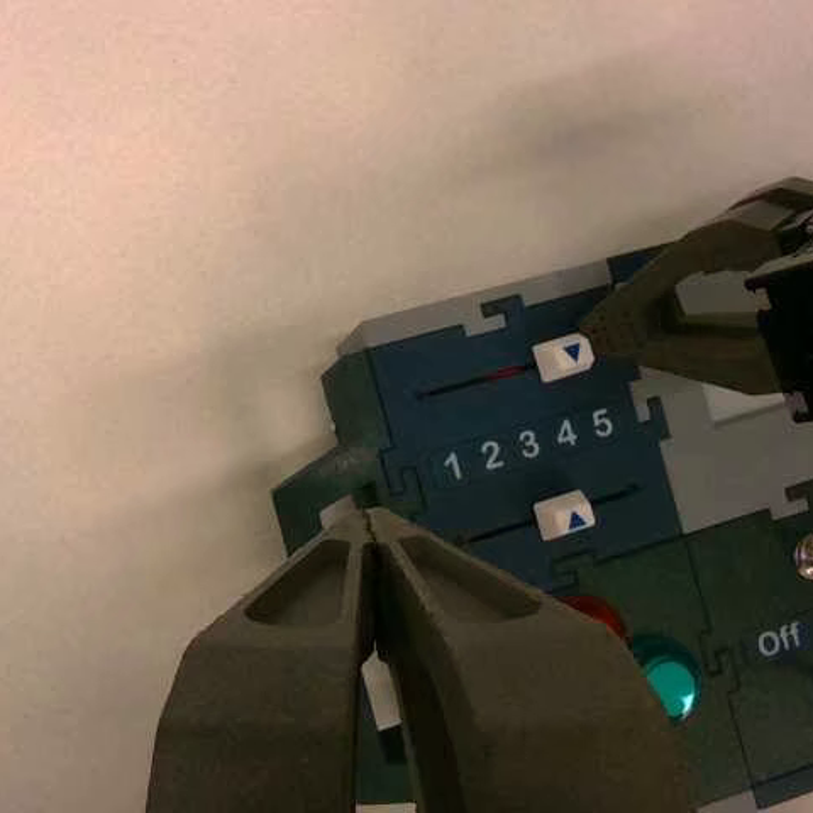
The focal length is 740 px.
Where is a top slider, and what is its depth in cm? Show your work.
Location: (564, 356)
Edge pixels: (535, 366), (592, 349)
Span in the image = √((592 − 535)² + (366 − 349)²) = 59 px
Physical span ≈ 2.1 cm
Distance from the camera = focal length × physical span / span in the image = 740 × 2.1 / 59 = 26.3 cm
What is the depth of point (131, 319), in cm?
34.7
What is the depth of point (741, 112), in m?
0.38
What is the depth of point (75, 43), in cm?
35.1
